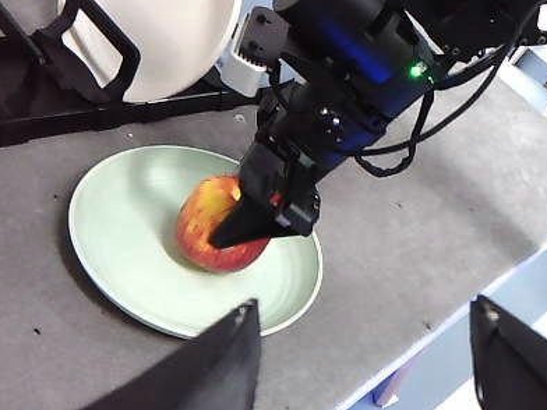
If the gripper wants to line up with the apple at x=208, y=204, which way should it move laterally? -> left
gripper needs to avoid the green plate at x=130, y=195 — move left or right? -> right
